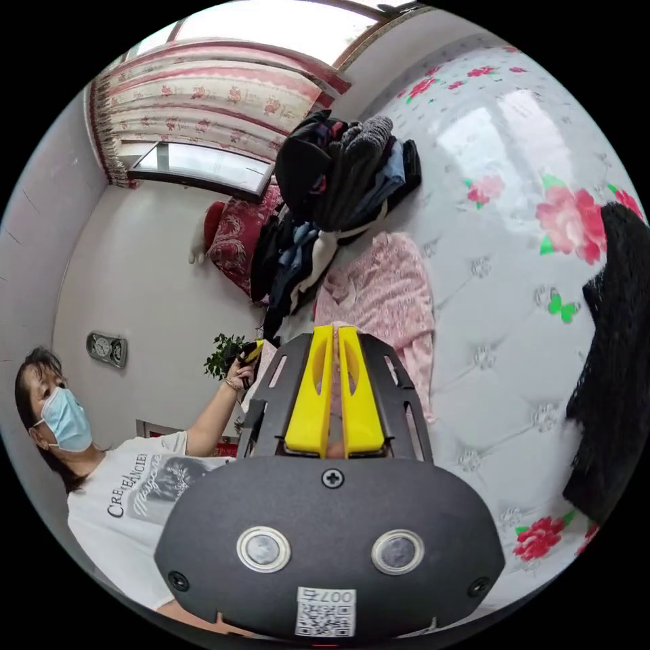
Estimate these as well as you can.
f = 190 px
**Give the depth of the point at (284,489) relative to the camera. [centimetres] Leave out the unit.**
4.2

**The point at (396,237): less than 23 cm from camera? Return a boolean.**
False

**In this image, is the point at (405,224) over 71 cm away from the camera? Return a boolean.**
False

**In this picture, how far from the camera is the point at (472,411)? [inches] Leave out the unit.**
8.3

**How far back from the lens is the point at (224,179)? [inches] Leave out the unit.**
44.1

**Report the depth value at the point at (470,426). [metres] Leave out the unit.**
0.205

